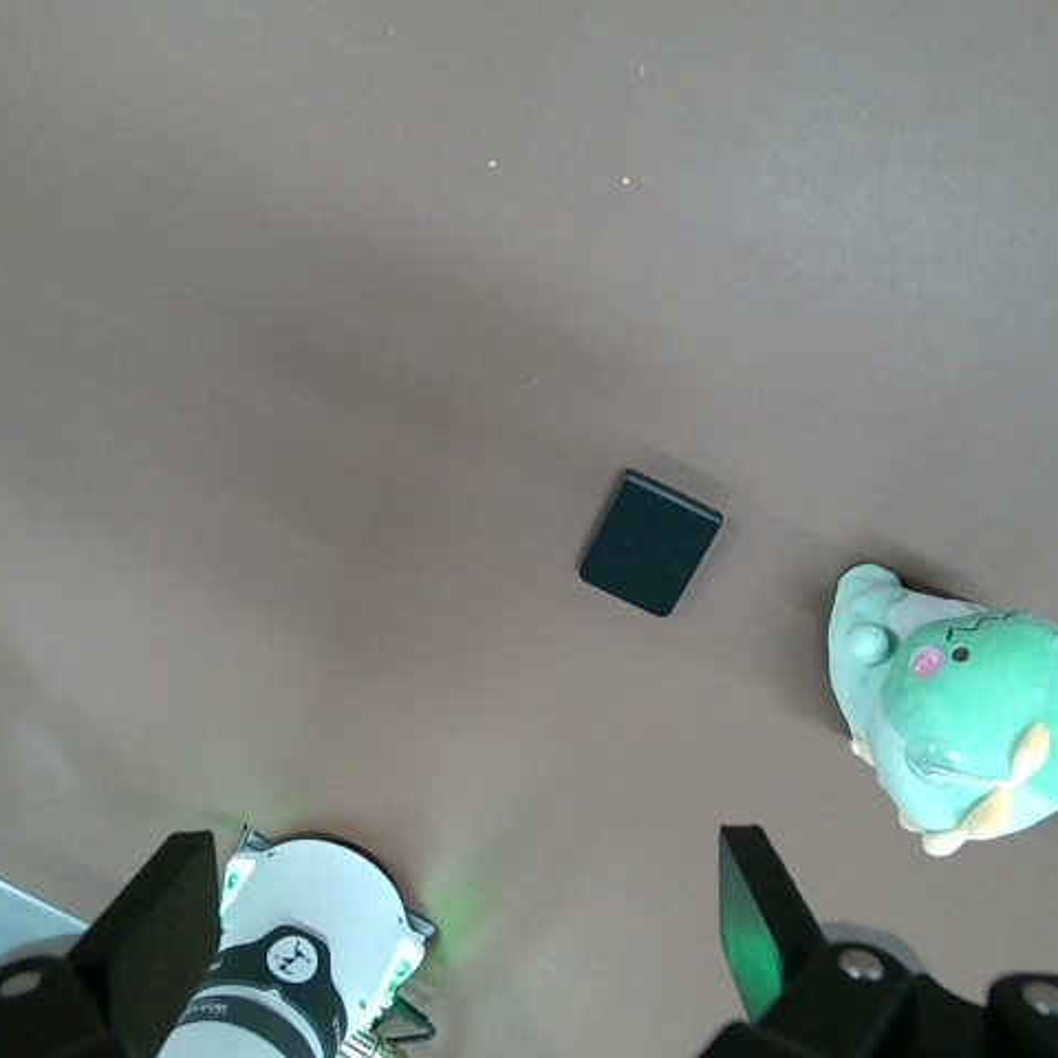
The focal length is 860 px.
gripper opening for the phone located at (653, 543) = 7.2 cm
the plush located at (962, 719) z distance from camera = 41.2 cm
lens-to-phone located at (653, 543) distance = 58.0 cm
